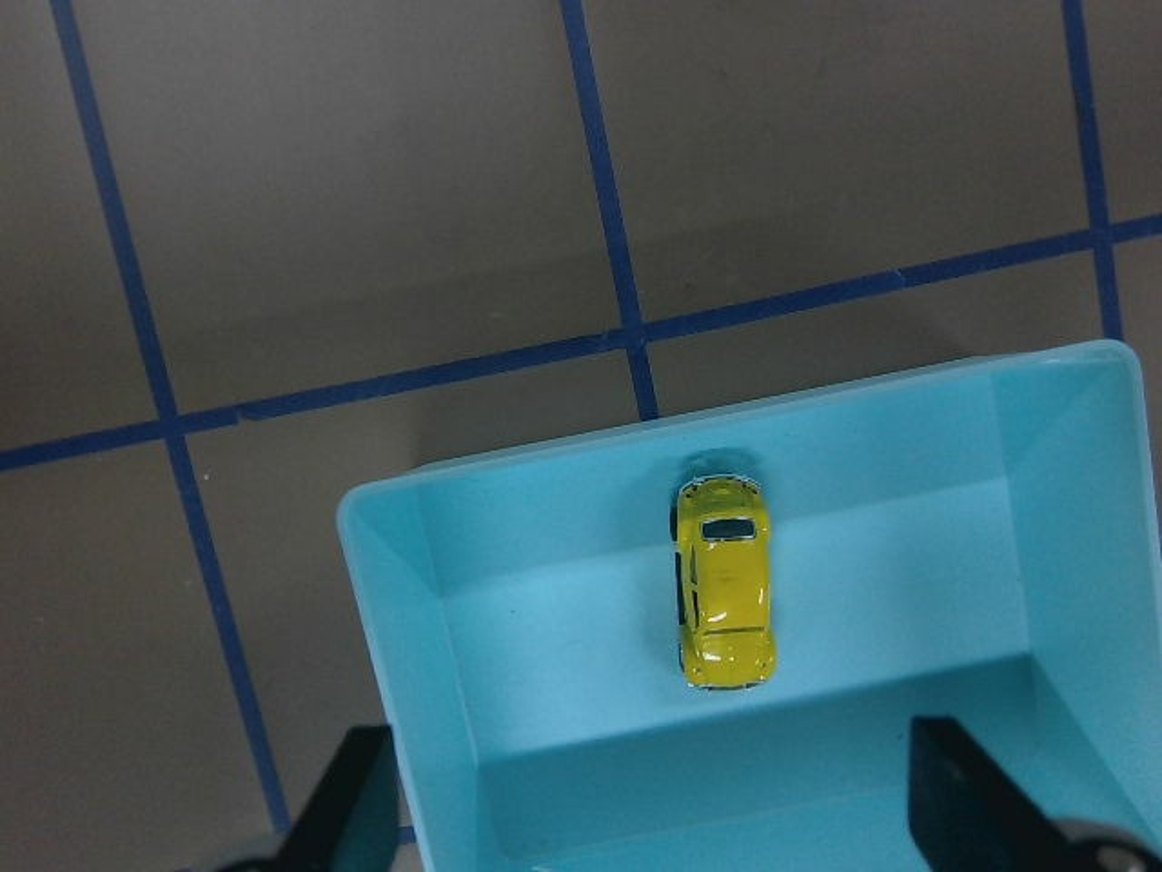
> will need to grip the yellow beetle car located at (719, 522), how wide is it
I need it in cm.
4 centimetres
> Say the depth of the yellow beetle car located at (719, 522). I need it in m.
0.41 metres
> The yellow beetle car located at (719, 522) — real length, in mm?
107 millimetres
